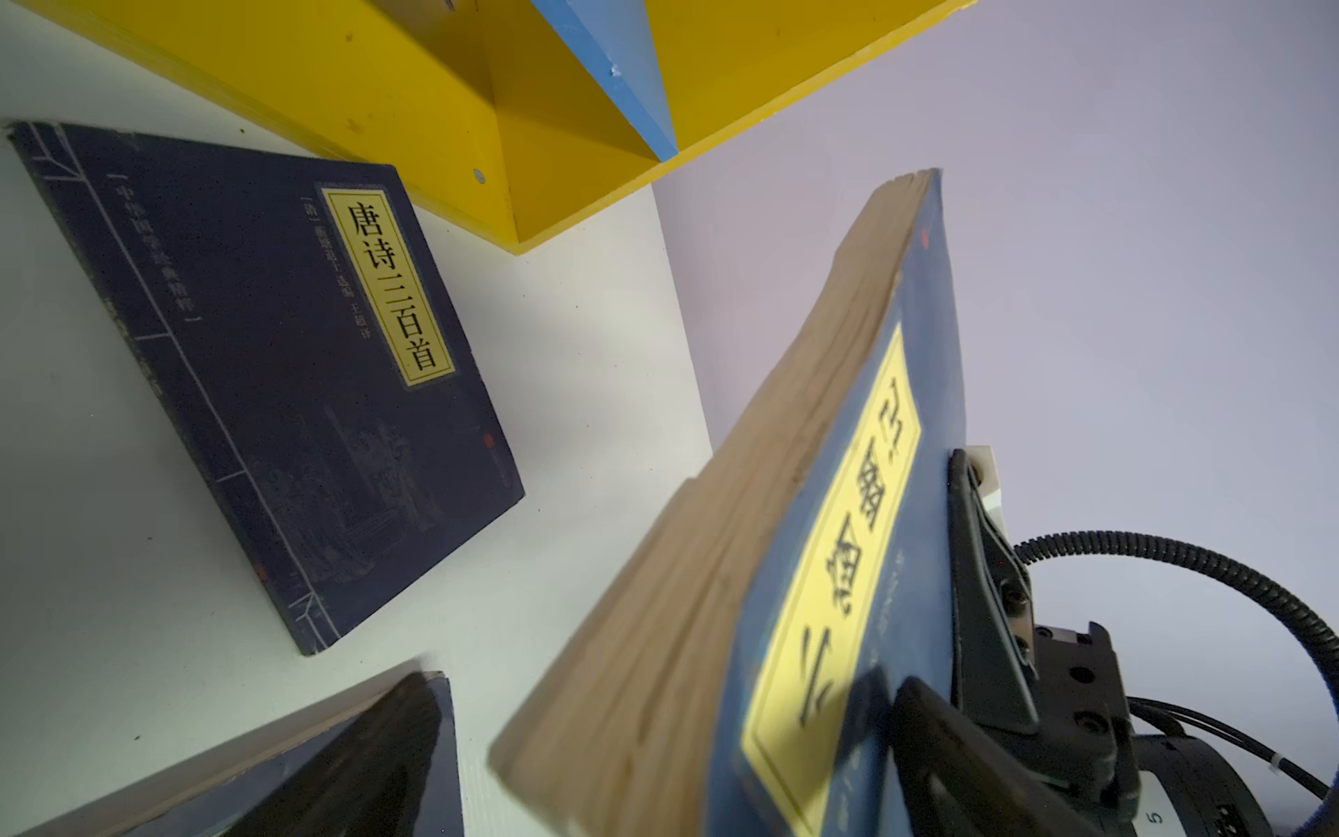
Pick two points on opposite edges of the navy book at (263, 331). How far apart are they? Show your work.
Physical span: about 14.3 cm
Opposite edges: (156, 392), (425, 240)
Apparent span = sqrt((425 - 156)^2 + (392 - 240)^2) = 309 px
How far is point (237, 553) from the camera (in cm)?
17.4
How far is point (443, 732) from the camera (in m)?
0.21
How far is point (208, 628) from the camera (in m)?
0.16
